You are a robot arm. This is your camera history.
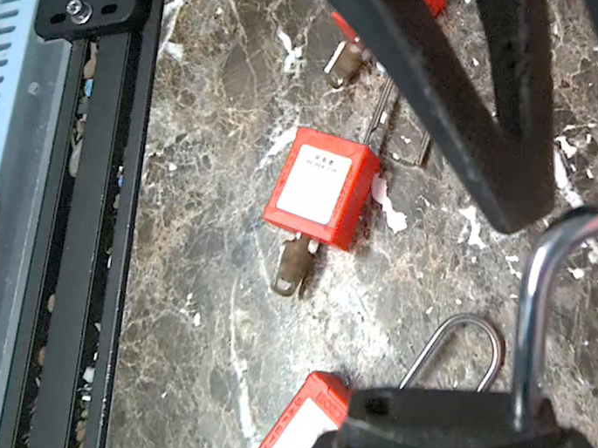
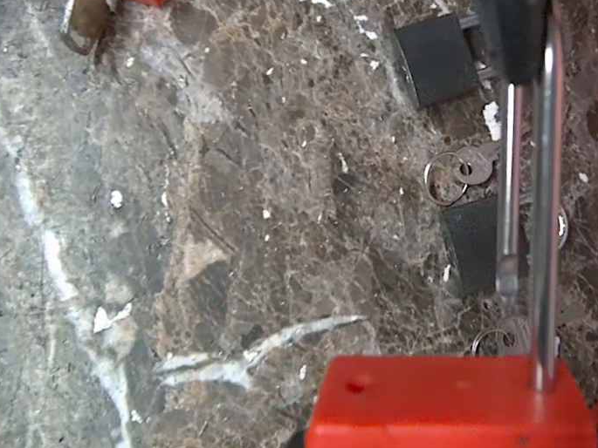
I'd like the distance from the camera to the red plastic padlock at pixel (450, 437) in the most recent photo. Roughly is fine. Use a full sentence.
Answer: The scene depth at the red plastic padlock at pixel (450, 437) in the most recent photo is 8 centimeters.
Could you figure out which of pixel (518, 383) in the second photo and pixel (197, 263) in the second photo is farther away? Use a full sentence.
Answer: From the camera's viewpoint, the farther of pixel (518, 383) in the second photo and pixel (197, 263) in the second photo is pixel (197, 263) in the second photo.
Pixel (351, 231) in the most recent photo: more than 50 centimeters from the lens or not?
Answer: No.
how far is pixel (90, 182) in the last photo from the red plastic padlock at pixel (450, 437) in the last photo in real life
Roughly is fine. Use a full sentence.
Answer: A straight line from the red plastic padlock at pixel (450, 437) in the last photo to pixel (90, 182) in the last photo would be 19 centimeters long.
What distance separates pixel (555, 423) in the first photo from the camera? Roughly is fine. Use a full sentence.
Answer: In camera coordinates, pixel (555, 423) in the first photo has a depth of 9 centimeters.
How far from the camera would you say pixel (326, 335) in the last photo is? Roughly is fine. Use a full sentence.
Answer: From where the picture was taken, pixel (326, 335) in the last photo is about 23 centimeters away.
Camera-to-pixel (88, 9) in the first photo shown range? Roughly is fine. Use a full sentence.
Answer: Judging by eye, pixel (88, 9) in the first photo shown is 38 centimeters from the camera.
